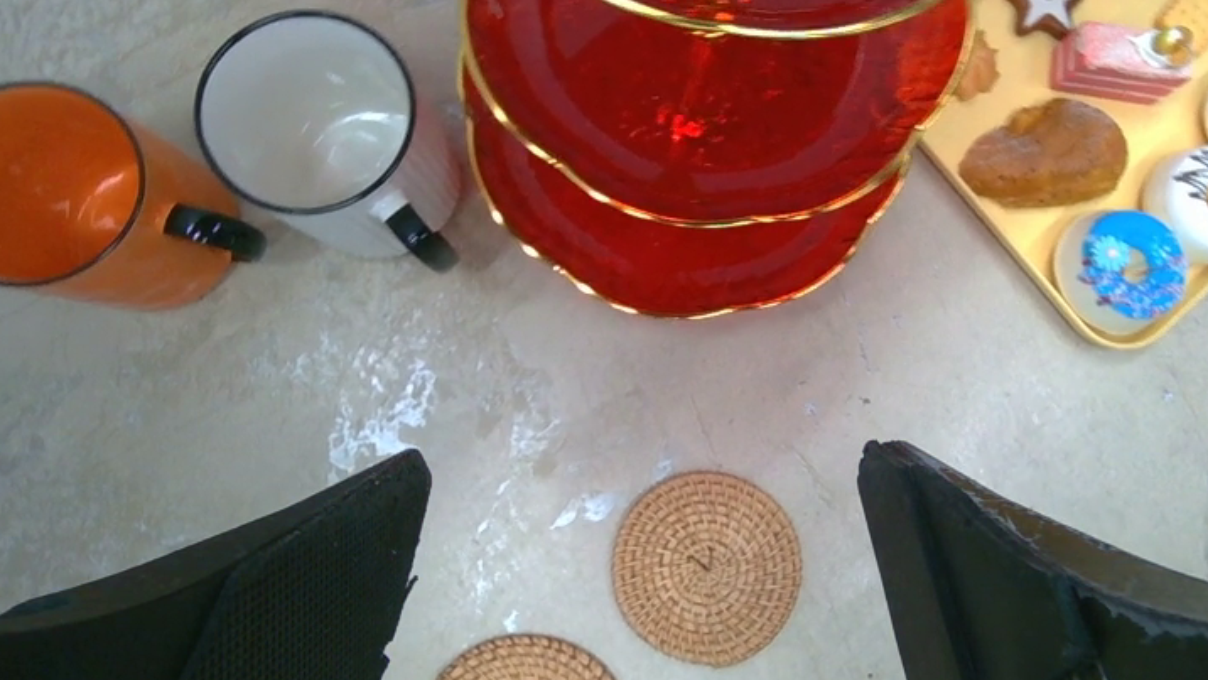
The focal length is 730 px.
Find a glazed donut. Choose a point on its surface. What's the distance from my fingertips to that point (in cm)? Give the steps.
Where the fingertips would meet: pixel (656, 460), depth ≈ 14.8 cm
Glazed donut: pixel (1117, 267), depth ≈ 38.0 cm
Forward = object depth - fingertip depth = 38.0 - 14.8 = 23.2 cm
Right of the fingertips ≈ 23.1 cm
Down from the fingertips ≈ -6.2 cm
Straight-line distance = √(forward² + right² + down²) = √(23.2² + 23.1² + (-6.2)²) = 33.3 cm
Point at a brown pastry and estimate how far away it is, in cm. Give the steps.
Position in the image: (1048, 161)
Edges: (963, 180), (1122, 134)
Apparent size = √((1122 - 963)² + (180 - 134)²) = 166 px
True size ≈ 8.9 cm
Distance from the camera = focal length × true size / apparent size = 730 × 8.9 / 166 = 39.1 cm
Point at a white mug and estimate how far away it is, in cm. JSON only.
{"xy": [318, 129], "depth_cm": 37.5}
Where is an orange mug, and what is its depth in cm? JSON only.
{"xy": [70, 225], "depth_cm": 35.9}
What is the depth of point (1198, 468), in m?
0.411
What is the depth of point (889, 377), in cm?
40.2
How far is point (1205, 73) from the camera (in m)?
0.437
